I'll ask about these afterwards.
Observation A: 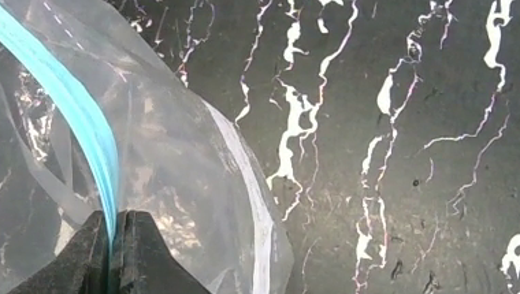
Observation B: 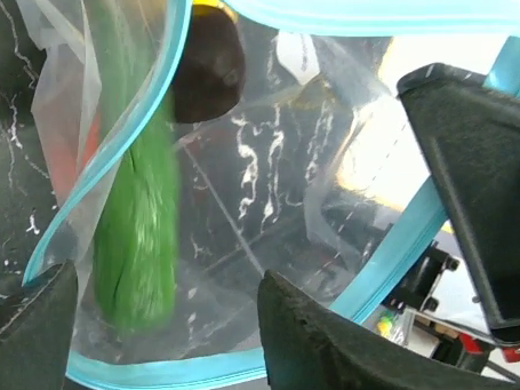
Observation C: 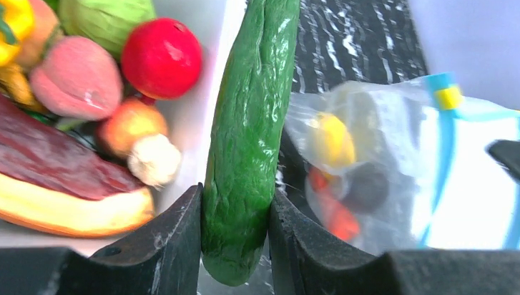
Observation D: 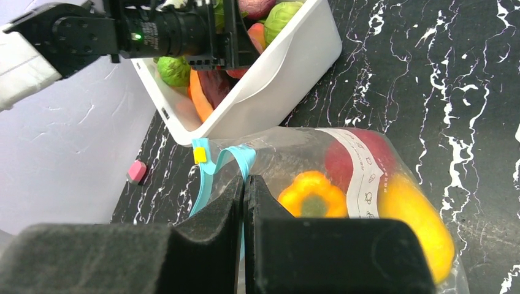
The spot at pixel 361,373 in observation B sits 69 millimetres from the camera.
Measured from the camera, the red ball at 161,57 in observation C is 257 millimetres away.
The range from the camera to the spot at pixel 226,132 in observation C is 115 millimetres.
